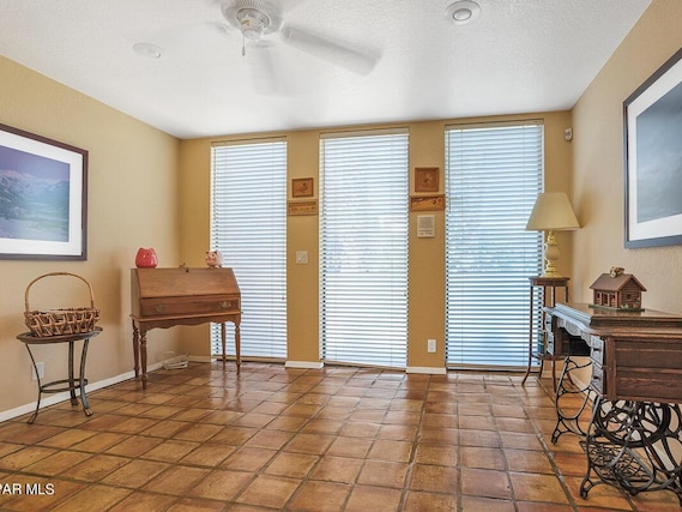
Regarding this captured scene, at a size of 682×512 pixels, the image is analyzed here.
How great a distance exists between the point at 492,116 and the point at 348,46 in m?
1.86

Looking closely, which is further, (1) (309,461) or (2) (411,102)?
(2) (411,102)

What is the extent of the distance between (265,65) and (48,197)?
1.94 m

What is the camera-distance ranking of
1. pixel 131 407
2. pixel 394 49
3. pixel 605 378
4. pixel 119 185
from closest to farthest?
pixel 605 378 < pixel 394 49 < pixel 131 407 < pixel 119 185

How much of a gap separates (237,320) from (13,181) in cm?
204

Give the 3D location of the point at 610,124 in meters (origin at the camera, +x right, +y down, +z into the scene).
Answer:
(1.86, -0.91, 2.74)

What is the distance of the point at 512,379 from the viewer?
3682 mm

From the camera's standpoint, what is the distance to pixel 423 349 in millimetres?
3982

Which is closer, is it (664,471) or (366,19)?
(664,471)

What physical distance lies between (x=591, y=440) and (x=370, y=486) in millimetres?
1113

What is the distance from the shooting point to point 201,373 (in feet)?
13.4

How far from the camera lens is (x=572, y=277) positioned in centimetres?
364

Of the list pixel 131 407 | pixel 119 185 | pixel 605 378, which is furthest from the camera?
pixel 119 185

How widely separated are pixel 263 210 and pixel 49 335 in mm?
2275

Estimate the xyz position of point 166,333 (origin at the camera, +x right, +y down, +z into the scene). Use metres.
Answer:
(-1.90, 0.85, 4.45)

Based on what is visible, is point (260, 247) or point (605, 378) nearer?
point (605, 378)

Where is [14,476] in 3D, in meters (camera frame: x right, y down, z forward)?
(-1.66, 1.13, 2.12)

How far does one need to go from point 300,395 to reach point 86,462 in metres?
1.53

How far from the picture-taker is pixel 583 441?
235cm

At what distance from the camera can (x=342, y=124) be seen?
4.11m

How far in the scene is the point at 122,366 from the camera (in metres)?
3.86

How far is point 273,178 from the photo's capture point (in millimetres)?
4437

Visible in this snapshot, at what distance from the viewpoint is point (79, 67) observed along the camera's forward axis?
2962 millimetres
